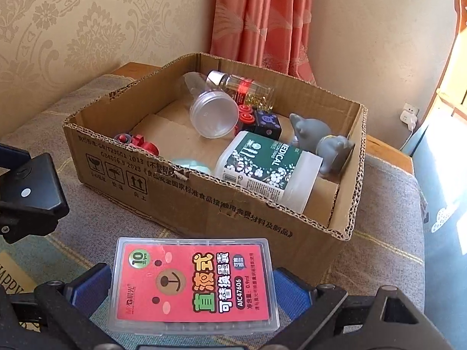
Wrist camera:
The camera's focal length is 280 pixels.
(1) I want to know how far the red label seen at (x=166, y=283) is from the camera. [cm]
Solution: The depth of the red label seen at (x=166, y=283) is 13.0 centimeters.
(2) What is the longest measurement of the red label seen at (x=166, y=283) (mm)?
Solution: The actual length of the red label seen at (x=166, y=283) is close to 70 millimeters.
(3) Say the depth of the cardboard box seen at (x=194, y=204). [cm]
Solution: The cardboard box seen at (x=194, y=204) appears at a camera distance of 21.0 centimeters.
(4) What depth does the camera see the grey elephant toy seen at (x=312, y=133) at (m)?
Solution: The distance from the camera to the grey elephant toy seen at (x=312, y=133) is 0.282 meters.
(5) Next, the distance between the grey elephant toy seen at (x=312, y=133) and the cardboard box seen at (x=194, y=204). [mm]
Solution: The distance separating the grey elephant toy seen at (x=312, y=133) and the cardboard box seen at (x=194, y=204) is roughly 167 millimeters.
